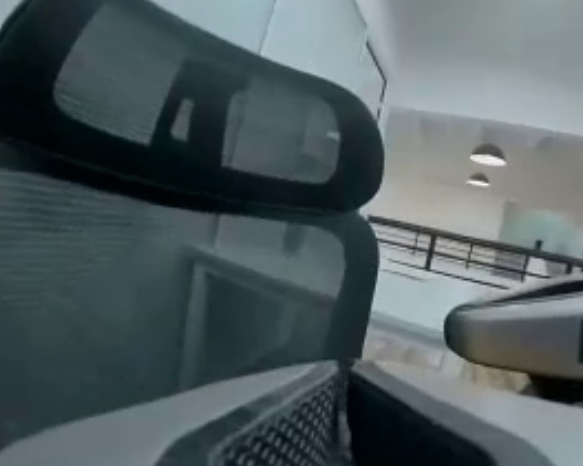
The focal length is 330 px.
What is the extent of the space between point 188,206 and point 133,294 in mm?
94

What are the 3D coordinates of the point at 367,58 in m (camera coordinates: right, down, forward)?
(0.591, -1.421, 2.433)

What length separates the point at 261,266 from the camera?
1.214 feet

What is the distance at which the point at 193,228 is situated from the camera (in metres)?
0.33

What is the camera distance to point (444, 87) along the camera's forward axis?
109.20 inches

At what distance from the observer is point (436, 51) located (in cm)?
276.4

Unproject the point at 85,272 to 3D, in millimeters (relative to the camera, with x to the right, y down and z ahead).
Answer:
(-169, 34, 258)

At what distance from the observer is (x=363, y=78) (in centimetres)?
245.7

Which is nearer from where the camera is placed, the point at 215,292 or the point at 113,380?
the point at 113,380

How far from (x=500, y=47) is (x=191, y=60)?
3349mm

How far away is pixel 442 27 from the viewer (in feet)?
8.78

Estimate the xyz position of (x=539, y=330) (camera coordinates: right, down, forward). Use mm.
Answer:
(97, 41, 109)

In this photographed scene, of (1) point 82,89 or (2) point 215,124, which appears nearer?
(1) point 82,89

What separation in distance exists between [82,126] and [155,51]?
0.297 ft

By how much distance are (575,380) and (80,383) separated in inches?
13.23

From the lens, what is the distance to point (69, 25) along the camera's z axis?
179 mm

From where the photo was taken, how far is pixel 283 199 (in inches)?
13.29

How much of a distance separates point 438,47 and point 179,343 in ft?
11.30

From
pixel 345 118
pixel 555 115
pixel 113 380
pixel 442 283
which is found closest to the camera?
pixel 113 380

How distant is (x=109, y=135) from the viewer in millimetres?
237

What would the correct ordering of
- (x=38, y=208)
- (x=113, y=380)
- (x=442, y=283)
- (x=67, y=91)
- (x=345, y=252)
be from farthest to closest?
(x=442, y=283)
(x=345, y=252)
(x=113, y=380)
(x=38, y=208)
(x=67, y=91)

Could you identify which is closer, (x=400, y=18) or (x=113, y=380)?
(x=113, y=380)

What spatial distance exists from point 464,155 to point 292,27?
3.80 meters
